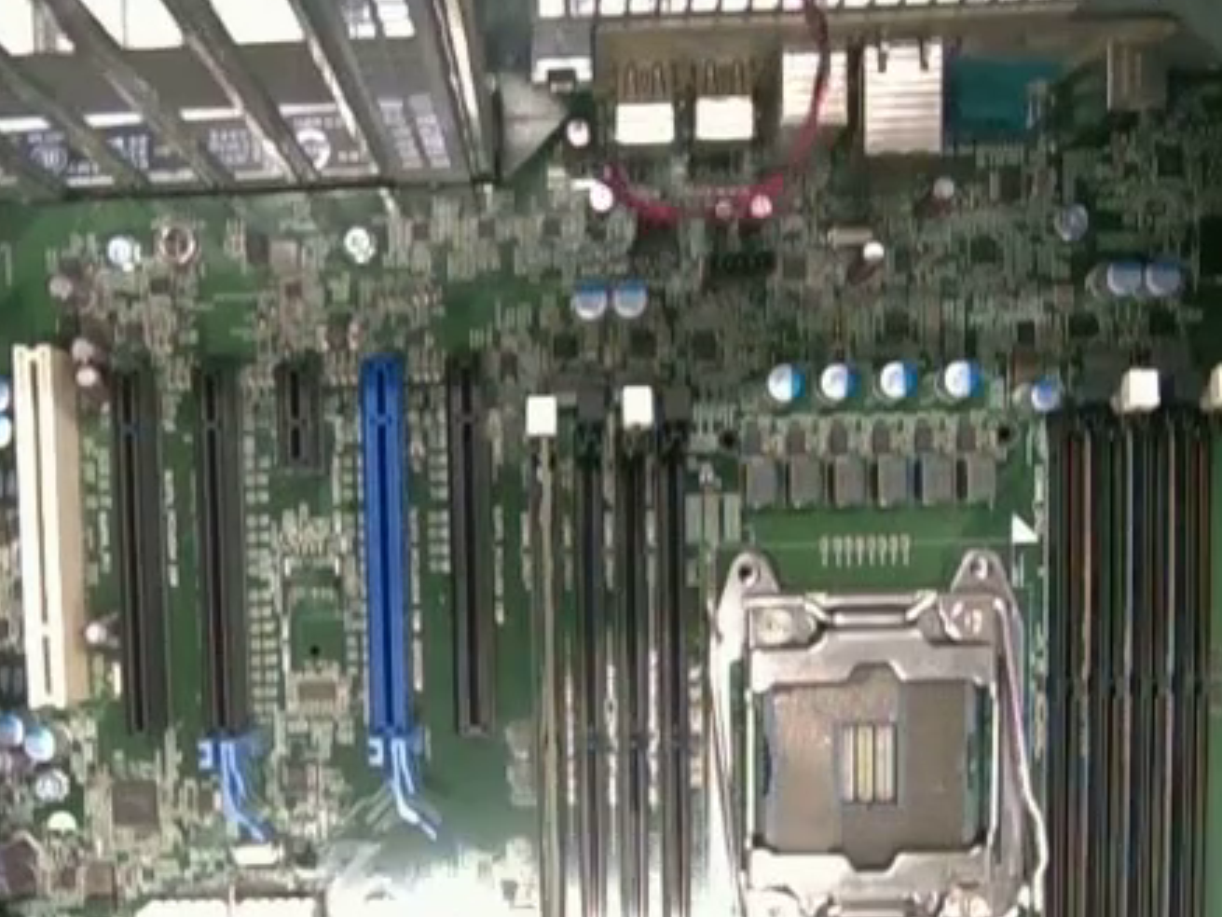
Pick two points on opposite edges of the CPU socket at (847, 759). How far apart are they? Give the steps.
Physical size ≈ 7.7 cm
Edge pixels: (708, 759), (1027, 759)
Apparent size = 1027 − 708 = 319 px
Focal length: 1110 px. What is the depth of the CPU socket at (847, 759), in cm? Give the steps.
Depth = focal length × physical size / apparent size = 1110 × 7.7 / 319 = 26.8 cm
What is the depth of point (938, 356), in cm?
26.5
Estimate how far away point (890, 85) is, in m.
0.234
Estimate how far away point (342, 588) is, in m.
0.274
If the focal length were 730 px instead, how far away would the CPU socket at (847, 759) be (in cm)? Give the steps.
Depth = focal length × physical size / apparent size = 730 × 7.7 / 319 = 17.6 cm
